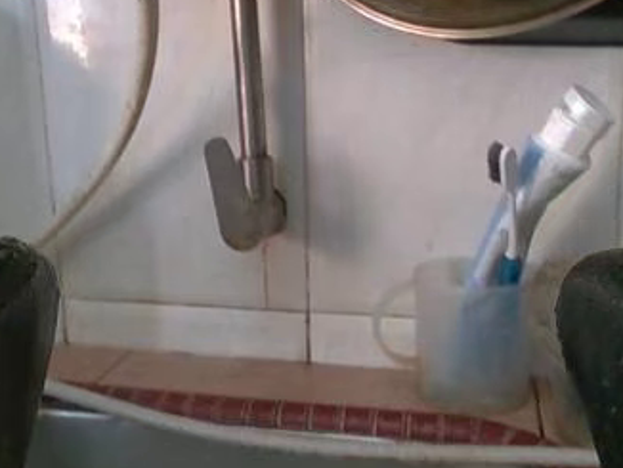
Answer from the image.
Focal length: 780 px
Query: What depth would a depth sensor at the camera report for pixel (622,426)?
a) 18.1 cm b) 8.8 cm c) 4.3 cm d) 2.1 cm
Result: b)
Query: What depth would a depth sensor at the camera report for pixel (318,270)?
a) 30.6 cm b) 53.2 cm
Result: b)
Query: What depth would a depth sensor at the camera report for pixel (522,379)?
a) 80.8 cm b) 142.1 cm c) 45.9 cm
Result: c)
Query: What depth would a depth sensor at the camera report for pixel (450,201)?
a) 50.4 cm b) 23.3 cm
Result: a)
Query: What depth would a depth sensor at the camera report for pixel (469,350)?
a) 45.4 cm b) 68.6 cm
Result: a)
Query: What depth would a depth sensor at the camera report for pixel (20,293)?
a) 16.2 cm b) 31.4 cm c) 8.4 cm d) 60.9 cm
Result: c)
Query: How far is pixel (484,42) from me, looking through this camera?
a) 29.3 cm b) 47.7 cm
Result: b)
